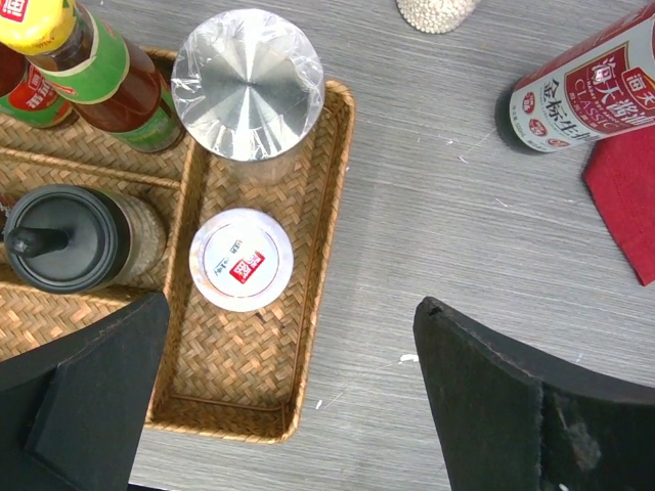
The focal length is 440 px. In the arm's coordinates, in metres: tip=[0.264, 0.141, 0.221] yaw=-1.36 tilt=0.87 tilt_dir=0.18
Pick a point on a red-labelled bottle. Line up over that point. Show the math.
Red-labelled bottle: at (618, 77)
Spot straight below the gripper: (282, 279)
Error right in the image ≈ 0.177 m
Error up in the image ≈ 0.109 m
Image right, in the arm's axes = (cos(yaw), sin(yaw)) = (cos(-1.36), sin(-1.36)) = (0.209, -0.978)
Image up, in the arm's axes = (-sin(yaw), cos(yaw)) = (0.978, 0.209)
Move = error right × image right + error up × image up = 0.177 × (0.209, -0.978) + 0.109 × (0.978, 0.209) = (0.144, -0.150) m
New position = tip + move = (0.264, 0.141) + (0.144, -0.150) = (0.408, -0.009) m
Length of the move = √(0.144² + (-0.150)²) = 0.208 m
Already lined up (within 0.02 m)? 0.208 ≥ 0.02, so no
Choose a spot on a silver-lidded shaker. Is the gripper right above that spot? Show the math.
Silver-lidded shaker: at (248, 84)
Spot straight below the gripper: (282, 279)
Error right in the image ≈ -0.016 m
Error up in the image ≈ 0.092 m
Image right, in the arm's axes = (cos(yaw), sin(yaw)) = (cos(-1.36), sin(-1.36)) = (0.209, -0.978)
Image up, in the arm's axes = (-sin(yaw), cos(yaw)) = (0.978, 0.209)
Move = error right × image right + error up × image up = -0.016 × (0.209, -0.978) + 0.092 × (0.978, 0.209) = (0.087, 0.035) m
New position = tip + move = (0.264, 0.141) + (0.087, 0.035) = (0.351, 0.176) m
Length of the move = √(0.087² + 0.035²) = 0.094 m
Lined up (within 0.02 m)? 0.094 ≥ 0.02, so no
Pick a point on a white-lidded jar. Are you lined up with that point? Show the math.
White-lidded jar: at (242, 259)
Spot straight below the gripper: (282, 279)
Error right in the image ≈ -0.023 m
Error up in the image ≈ 0.012 m
Image right, in the arm's axes = (cos(yaw), sin(yaw)) = (cos(-1.36), sin(-1.36)) = (0.209, -0.978)
Image up, in the arm's axes = (-sin(yaw), cos(yaw)) = (0.978, 0.209)
Move = error right × image right + error up × image up = -0.023 × (0.209, -0.978) + 0.012 × (0.978, 0.209) = (0.007, 0.025) m
New position = tip + move = (0.264, 0.141) + (0.007, 0.025) = (0.271, 0.166) m
Length of the move = √(0.007² + 0.025²) = 0.026 m
Lined up (within 0.02 m)? 0.026 ≥ 0.02, so no
